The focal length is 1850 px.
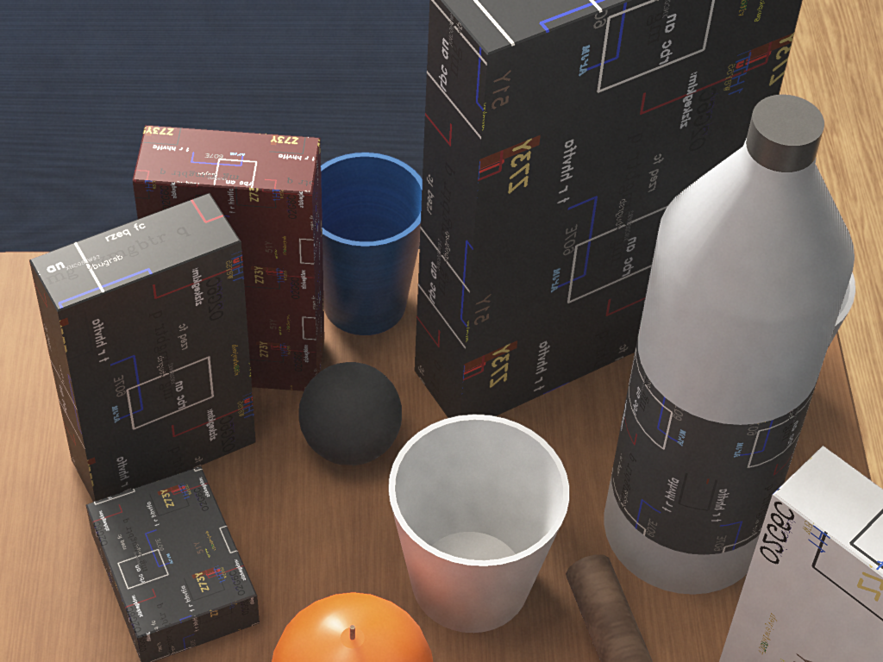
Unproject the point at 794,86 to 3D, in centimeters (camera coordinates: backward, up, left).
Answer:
(-247.3, 32.7, -47.2)

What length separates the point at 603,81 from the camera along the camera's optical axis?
34.49 inches

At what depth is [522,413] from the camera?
105.4cm

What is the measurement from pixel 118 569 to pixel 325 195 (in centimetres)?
24.7

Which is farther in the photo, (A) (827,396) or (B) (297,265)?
(A) (827,396)

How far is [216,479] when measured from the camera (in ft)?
3.34

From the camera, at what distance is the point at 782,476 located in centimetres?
92.8

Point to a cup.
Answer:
[366, 215]

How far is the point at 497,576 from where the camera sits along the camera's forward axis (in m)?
0.90

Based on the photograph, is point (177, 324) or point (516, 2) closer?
point (516, 2)

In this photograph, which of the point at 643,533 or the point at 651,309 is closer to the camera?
the point at 651,309

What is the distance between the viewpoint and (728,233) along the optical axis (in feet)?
2.60

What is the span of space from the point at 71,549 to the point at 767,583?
0.37 meters

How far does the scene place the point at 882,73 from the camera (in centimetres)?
249.5

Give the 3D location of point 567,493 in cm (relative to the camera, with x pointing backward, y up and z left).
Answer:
(-91.5, -8.0, -6.2)

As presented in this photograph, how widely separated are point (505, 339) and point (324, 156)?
21.91 inches

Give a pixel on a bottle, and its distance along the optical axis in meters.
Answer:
(728, 355), 0.825 meters

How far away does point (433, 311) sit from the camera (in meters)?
1.00

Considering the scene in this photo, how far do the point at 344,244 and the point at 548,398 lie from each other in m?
0.15
